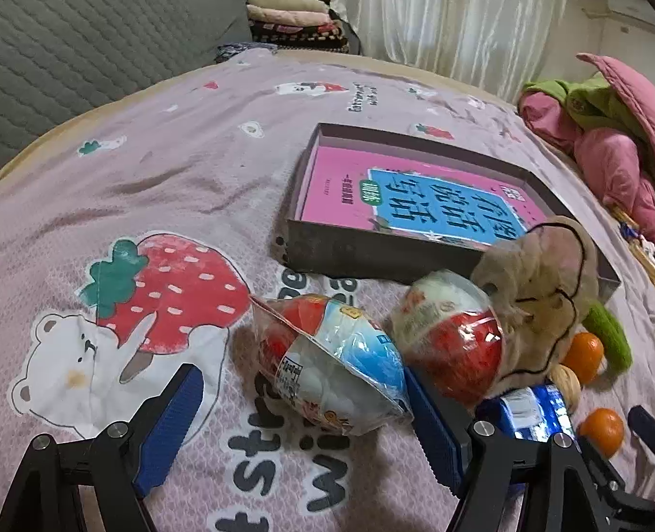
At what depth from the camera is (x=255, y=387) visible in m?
0.126

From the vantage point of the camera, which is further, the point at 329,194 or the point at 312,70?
the point at 312,70

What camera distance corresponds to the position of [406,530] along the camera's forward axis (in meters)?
0.087

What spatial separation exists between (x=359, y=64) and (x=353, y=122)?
845mm

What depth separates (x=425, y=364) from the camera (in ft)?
0.378

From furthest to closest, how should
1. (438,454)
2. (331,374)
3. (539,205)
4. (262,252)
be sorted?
1. (539,205)
2. (262,252)
3. (331,374)
4. (438,454)

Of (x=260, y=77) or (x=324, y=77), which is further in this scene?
(x=324, y=77)

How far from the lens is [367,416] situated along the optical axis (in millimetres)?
97

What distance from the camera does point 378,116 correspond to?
47.3 centimetres

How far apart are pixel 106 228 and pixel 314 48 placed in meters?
1.910

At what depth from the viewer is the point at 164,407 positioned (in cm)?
7.7

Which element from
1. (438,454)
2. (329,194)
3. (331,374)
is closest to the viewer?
(438,454)

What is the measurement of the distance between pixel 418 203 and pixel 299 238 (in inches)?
5.56

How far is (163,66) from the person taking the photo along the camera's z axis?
0.705 metres

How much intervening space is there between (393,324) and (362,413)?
2.11 inches

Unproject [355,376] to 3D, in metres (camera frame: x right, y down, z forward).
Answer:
(0.010, 0.038, 0.098)

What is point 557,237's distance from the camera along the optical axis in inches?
5.28

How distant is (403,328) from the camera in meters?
0.130

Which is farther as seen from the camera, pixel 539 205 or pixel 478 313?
pixel 539 205

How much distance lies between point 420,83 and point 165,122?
2.450 feet

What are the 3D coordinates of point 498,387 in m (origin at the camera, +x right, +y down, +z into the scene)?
(0.098, 0.065, 0.138)

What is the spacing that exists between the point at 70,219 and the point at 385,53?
9.128ft

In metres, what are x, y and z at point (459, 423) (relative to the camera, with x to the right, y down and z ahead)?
(0.040, 0.045, 0.073)
